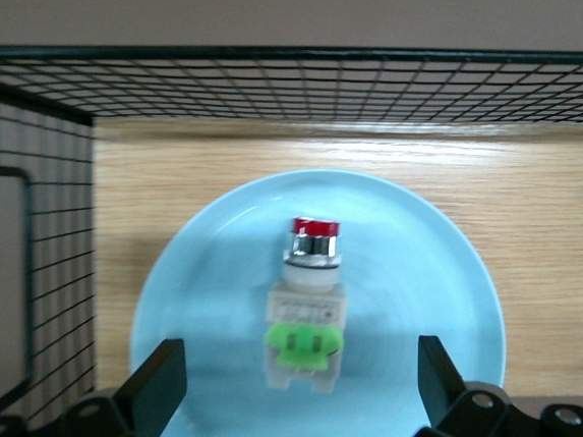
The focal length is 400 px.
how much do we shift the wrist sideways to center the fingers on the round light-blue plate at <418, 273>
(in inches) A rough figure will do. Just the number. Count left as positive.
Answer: -2
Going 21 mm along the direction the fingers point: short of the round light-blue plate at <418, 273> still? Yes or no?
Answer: Yes.
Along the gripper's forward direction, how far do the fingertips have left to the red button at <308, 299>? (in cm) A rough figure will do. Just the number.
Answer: 2
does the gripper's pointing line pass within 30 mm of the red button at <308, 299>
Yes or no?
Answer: Yes.
